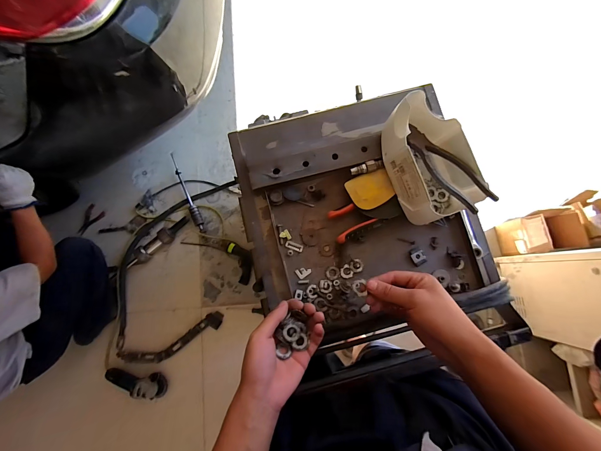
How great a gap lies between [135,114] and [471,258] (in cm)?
147.7

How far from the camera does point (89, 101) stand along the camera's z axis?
114.4cm

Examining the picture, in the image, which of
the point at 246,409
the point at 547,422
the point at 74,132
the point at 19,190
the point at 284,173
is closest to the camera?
the point at 547,422

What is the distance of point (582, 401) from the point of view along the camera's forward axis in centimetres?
102.2

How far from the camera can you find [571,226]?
1.22 metres

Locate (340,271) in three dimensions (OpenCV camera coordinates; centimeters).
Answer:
(6.7, 7.6, 47.0)

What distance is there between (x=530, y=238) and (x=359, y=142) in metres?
1.20

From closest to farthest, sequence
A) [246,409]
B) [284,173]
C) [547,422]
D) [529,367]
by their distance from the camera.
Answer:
[547,422] < [246,409] < [284,173] < [529,367]

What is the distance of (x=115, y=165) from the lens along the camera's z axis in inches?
53.45

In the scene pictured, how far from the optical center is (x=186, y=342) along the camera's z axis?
129.6 centimetres

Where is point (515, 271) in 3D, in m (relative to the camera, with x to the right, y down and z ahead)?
(0.937, 0.199, 1.234)

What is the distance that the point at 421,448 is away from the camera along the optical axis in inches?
8.55

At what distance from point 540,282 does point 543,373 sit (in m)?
0.41

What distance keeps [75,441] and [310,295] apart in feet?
5.35

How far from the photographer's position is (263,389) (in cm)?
32.9

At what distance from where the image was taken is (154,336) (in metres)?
1.29

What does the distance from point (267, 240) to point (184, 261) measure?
1.03m

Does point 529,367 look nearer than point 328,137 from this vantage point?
No

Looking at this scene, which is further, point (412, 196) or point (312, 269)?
point (312, 269)

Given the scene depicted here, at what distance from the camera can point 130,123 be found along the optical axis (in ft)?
4.36

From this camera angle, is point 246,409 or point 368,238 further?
point 368,238

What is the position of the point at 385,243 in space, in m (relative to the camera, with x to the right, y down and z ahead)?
(0.145, 0.031, 0.481)

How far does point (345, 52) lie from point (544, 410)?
2289mm
